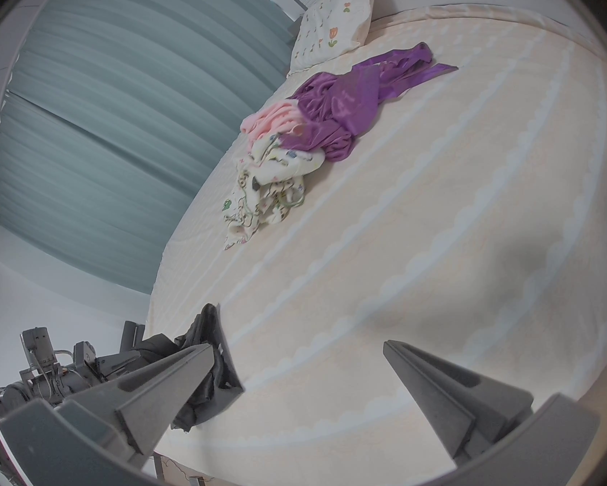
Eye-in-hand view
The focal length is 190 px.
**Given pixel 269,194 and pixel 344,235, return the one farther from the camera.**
Pixel 269,194.

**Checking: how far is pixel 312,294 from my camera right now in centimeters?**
20.6 centimetres.

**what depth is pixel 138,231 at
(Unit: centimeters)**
152.1 centimetres.

